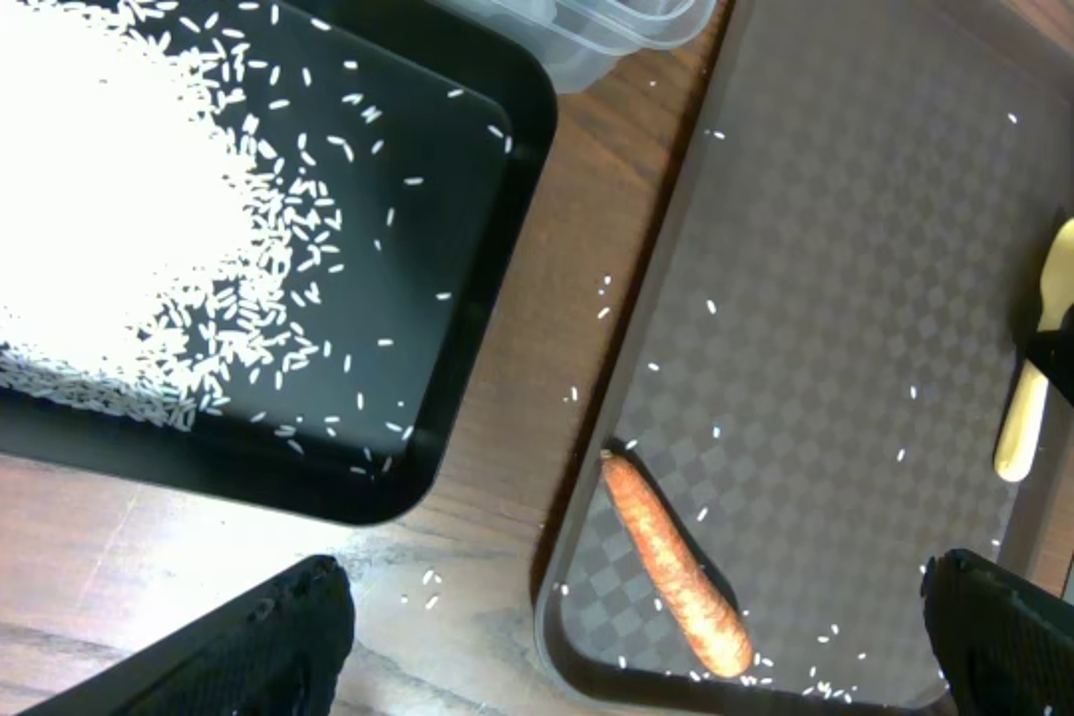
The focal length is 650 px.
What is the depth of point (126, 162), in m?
0.229
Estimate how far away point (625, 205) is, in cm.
30.0
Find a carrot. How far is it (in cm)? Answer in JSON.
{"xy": [715, 633], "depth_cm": 30.2}
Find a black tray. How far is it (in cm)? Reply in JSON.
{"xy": [909, 140], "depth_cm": 35.1}
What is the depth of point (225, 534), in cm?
25.1
